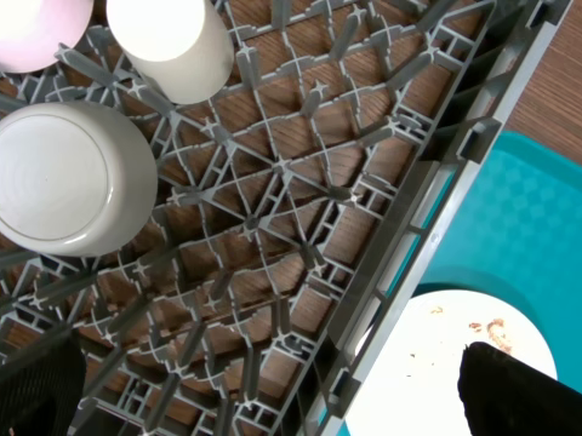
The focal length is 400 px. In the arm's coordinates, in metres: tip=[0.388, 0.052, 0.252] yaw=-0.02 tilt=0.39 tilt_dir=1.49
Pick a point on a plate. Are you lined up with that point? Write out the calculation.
Plate: at (406, 401)
Spot straight below the gripper: (265, 237)
Offset right in the picture ~ 0.129 m
Offset up in the picture ~ -0.148 m
Picture right, in the arm's axes = (cos(yaw), sin(yaw)) = (cos(-0.02), sin(-0.02)) = (1.000, -0.020)
Picture up, in the arm's axes = (-sin(yaw), cos(yaw)) = (0.020, 1.000)
Move = offset right * picture right + offset up * picture up = 0.129 * (1.000, -0.020) + (-0.148) * (0.020, 1.000) = (0.126, -0.151) m
Target = tip + move = (0.388, 0.052) + (0.126, -0.151) = (0.514, -0.099) m
Distance to move = sqrt(0.126**2 + (-0.151)**2) = 0.197 m
Lined up (within 0.02 m)? 0.197 >= 0.02, so no
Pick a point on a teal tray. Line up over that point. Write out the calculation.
Teal tray: at (532, 250)
Spot straight below the gripper: (265, 237)
Offset right in the picture ~ 0.240 m
Offset up in the picture ~ -0.009 m
Picture right, in the arm's axes = (cos(yaw), sin(yaw)) = (cos(-0.02), sin(-0.02)) = (1.000, -0.020)
Picture up, in the arm's axes = (-sin(yaw), cos(yaw)) = (0.020, 1.000)
Move = offset right * picture right + offset up * picture up = 0.240 * (1.000, -0.020) + (-0.009) * (0.020, 1.000) = (0.240, -0.014) m
Target = tip + move = (0.388, 0.052) + (0.240, -0.014) = (0.628, 0.038) m
Distance to move = sqrt(0.240**2 + (-0.014)**2) = 0.240 m
Lined up to begin with (within 0.02 m)? 0.240 >= 0.02, so no
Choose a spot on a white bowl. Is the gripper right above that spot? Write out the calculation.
White bowl: at (67, 167)
Spot straight below the gripper: (265, 237)
Offset right in the picture ~ -0.128 m
Offset up in the picture ~ 0.053 m
Picture right, in the arm's axes = (cos(yaw), sin(yaw)) = (cos(-0.02), sin(-0.02)) = (1.000, -0.020)
Picture up, in the arm's axes = (-sin(yaw), cos(yaw)) = (0.020, 1.000)
Move = offset right * picture right + offset up * picture up = -0.128 * (1.000, -0.020) + 0.053 * (0.020, 1.000) = (-0.127, 0.056) m
Target = tip + move = (0.388, 0.052) + (-0.127, 0.056) = (0.261, 0.108) m
Distance to move = sqrt((-0.127)**2 + 0.056**2) = 0.139 m
Lined up (within 0.02 m)? 0.139 >= 0.02, so no
